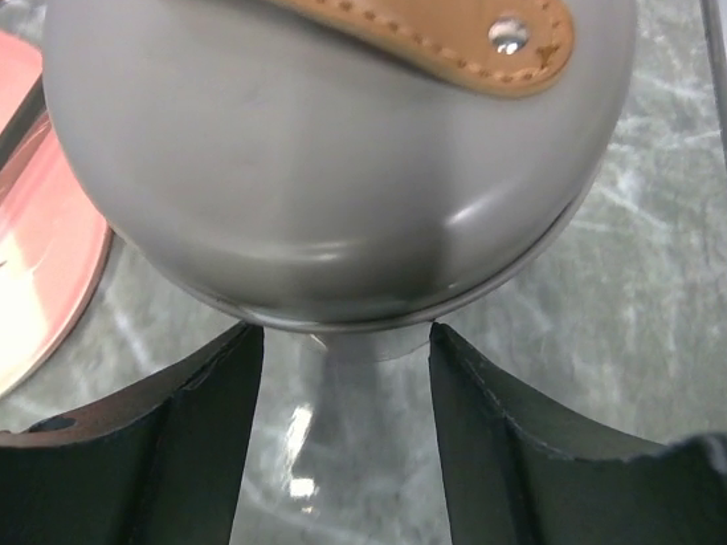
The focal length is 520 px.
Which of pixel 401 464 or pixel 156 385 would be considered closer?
pixel 156 385

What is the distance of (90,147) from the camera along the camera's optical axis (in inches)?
3.46

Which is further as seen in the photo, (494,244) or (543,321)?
(543,321)

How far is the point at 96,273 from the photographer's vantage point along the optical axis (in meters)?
0.237

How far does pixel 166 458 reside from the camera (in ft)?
0.265

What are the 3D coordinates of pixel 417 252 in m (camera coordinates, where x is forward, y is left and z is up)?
(0.081, -0.008, 0.003)

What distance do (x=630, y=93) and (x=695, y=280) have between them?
0.098 metres

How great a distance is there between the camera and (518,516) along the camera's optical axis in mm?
64

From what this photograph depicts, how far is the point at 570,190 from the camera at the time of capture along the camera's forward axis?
0.085m

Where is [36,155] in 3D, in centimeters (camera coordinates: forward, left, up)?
(25.3, 16.1, 5.7)

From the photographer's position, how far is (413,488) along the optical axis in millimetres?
220

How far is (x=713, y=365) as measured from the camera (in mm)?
226

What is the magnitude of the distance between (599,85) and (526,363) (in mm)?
166

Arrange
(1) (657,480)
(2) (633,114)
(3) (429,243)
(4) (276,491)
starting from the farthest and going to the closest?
(2) (633,114) > (4) (276,491) > (3) (429,243) > (1) (657,480)

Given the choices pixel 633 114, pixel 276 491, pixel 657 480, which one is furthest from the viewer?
pixel 633 114

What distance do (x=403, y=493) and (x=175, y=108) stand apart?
7.34 inches

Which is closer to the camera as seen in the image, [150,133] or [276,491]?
[150,133]

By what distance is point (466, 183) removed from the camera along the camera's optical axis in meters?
0.081

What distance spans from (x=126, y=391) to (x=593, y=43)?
0.329ft

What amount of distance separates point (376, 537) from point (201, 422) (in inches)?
5.86

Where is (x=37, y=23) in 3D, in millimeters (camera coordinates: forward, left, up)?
(281, 178, 136)

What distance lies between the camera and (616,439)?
0.240ft

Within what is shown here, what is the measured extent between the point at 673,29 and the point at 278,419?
277mm
